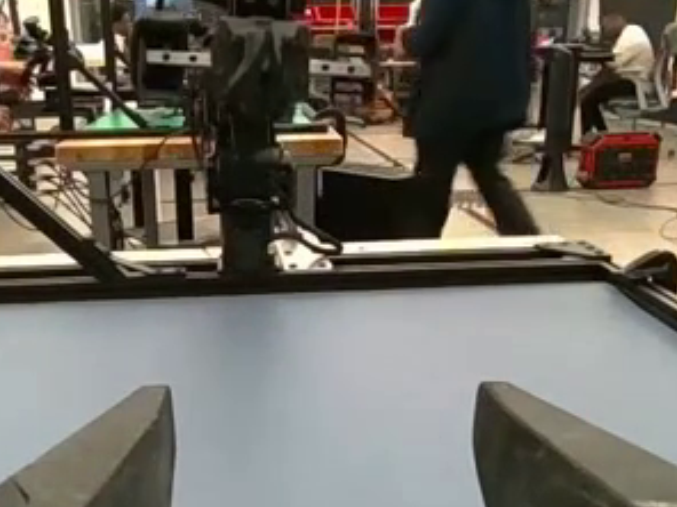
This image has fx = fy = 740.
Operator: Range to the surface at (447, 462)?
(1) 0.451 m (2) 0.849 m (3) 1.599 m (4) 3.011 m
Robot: (1)
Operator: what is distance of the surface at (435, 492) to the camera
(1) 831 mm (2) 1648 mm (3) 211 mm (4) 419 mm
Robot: (4)
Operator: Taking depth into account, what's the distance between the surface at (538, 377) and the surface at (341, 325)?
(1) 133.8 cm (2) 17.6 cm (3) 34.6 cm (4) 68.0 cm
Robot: (2)
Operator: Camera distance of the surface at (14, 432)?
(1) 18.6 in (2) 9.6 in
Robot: (1)
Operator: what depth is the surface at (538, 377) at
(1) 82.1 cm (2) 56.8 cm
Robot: (2)
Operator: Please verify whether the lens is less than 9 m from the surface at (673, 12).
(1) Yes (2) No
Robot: (1)
